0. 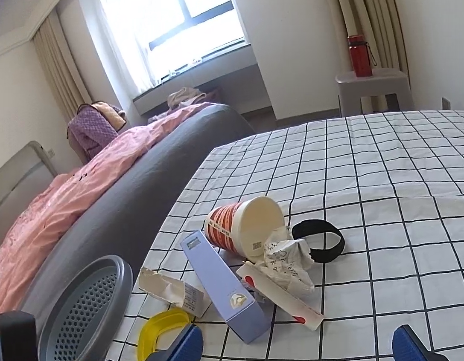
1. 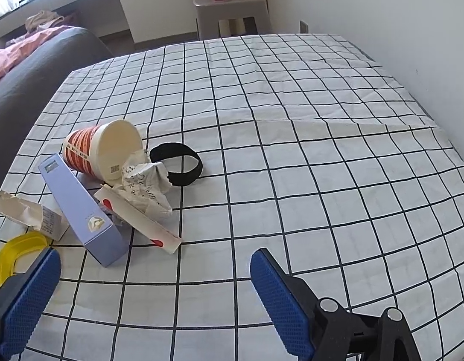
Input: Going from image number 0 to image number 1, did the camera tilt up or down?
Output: down
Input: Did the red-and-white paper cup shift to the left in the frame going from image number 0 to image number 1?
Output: yes
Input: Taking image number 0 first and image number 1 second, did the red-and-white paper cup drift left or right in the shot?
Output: left
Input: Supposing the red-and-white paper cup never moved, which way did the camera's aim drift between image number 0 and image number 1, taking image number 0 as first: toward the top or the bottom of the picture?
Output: the bottom
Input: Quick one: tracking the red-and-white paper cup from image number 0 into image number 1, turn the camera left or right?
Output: left
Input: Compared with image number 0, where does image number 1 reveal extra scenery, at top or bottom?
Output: bottom
